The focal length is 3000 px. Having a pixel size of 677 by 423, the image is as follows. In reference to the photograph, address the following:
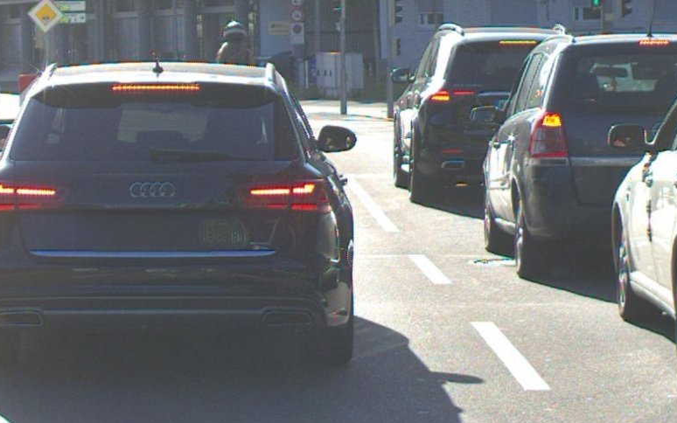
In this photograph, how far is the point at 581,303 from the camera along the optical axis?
17.1m

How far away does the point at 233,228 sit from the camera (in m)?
13.1

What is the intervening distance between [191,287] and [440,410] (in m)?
1.21

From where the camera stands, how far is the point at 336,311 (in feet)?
43.1

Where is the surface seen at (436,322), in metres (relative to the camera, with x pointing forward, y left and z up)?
(16.17, -0.53, -0.59)

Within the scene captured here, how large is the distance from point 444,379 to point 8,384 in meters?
1.97

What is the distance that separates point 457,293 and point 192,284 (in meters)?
5.09

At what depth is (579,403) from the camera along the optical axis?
41.9 feet

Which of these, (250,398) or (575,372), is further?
(575,372)

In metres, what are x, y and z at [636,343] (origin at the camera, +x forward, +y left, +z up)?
(15.00, -1.48, -0.65)

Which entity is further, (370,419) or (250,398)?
(250,398)

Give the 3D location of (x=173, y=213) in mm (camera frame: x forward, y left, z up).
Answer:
(12953, 712, -11)

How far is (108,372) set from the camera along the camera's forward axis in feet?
44.9

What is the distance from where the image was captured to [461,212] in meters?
26.7

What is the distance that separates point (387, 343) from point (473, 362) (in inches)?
38.1

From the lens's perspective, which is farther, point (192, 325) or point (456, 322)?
point (456, 322)

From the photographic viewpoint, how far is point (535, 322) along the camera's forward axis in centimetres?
1584

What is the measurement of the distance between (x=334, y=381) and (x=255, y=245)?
0.74 m

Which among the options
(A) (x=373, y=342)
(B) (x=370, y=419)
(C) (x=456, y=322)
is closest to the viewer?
(B) (x=370, y=419)

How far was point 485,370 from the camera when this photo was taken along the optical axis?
1381 cm

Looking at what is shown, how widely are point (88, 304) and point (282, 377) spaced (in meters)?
1.07

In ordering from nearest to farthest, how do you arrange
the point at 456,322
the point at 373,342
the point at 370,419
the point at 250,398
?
the point at 370,419, the point at 250,398, the point at 373,342, the point at 456,322

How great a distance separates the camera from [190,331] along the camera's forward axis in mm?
13297
